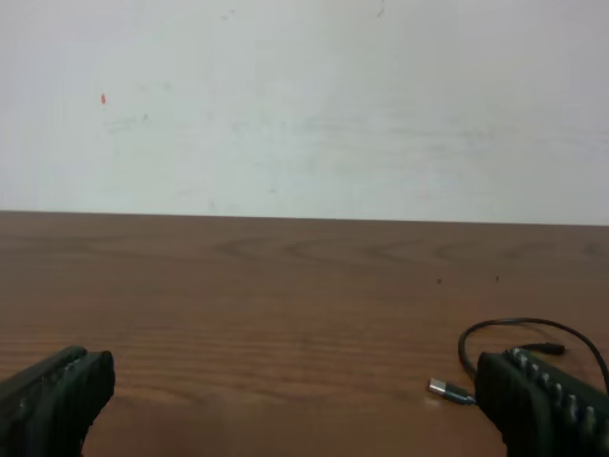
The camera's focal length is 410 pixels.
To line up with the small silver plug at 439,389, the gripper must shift right.
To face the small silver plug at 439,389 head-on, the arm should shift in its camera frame down.
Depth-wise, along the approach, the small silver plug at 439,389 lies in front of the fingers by 17.6 cm.
